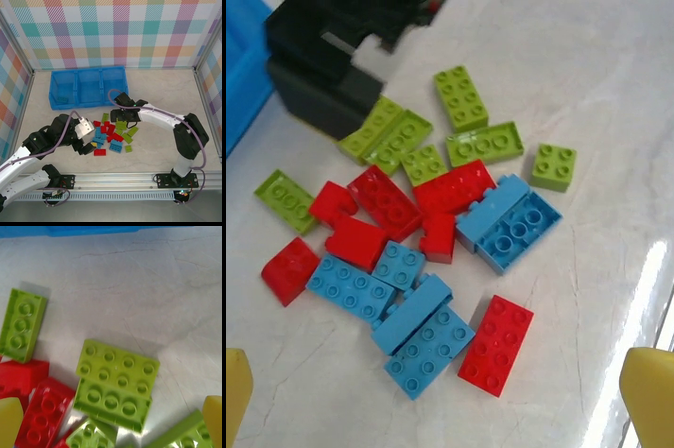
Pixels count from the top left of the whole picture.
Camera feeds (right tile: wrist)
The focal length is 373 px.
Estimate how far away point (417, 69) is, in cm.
37.6
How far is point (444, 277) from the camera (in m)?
0.299
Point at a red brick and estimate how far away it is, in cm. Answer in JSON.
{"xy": [496, 344], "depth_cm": 25.9}
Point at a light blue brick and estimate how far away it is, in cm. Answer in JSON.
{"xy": [428, 350], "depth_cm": 26.0}
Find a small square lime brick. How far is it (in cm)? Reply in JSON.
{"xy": [553, 164], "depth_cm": 30.4}
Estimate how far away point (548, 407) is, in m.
0.260
